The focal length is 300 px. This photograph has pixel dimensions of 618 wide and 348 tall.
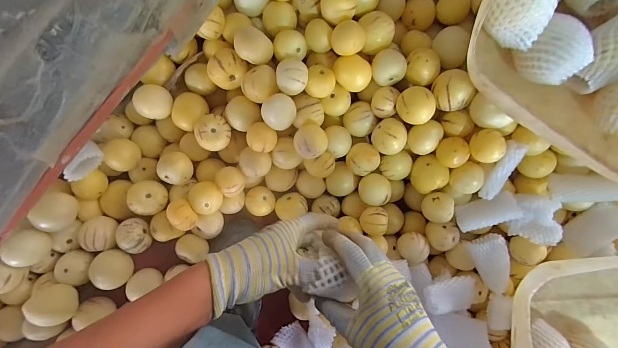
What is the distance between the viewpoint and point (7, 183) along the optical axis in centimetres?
19.4

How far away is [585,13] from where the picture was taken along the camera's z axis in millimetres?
349

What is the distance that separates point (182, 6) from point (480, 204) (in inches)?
18.63

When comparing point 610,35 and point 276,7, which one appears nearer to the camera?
point 610,35

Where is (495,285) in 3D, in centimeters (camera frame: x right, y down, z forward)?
(28.7, 17.2, 46.6)

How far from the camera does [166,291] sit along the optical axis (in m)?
0.272

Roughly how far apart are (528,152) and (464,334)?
0.906ft

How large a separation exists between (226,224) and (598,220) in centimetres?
57.3

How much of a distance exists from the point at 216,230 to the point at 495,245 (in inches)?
16.72

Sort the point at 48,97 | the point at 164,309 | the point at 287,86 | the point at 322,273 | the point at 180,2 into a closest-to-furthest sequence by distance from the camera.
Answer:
the point at 48,97
the point at 180,2
the point at 164,309
the point at 322,273
the point at 287,86

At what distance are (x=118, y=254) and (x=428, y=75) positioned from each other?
20.64 inches

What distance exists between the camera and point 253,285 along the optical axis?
0.927ft

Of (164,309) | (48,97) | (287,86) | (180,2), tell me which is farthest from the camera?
(287,86)

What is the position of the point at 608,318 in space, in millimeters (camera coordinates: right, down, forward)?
(453, 219, 459)

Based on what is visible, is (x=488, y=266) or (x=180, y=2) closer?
(x=180, y=2)

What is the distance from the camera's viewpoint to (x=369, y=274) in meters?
0.290

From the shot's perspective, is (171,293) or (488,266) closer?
(171,293)

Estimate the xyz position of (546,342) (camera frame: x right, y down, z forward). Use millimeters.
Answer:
(338, 239, 432)

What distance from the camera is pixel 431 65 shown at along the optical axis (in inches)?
16.77

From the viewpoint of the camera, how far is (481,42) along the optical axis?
352mm

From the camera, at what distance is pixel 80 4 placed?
0.546 feet

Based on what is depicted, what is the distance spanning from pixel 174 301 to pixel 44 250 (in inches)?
12.07

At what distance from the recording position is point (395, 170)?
1.582 ft
